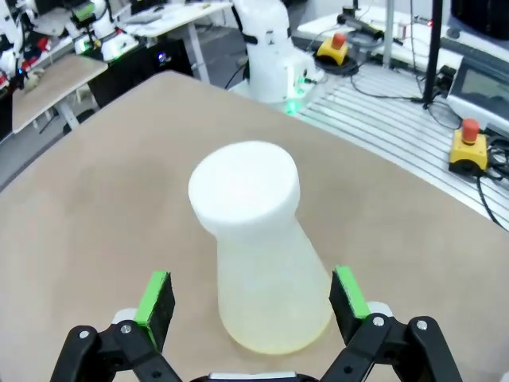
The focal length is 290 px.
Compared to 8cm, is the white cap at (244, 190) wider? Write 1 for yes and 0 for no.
0
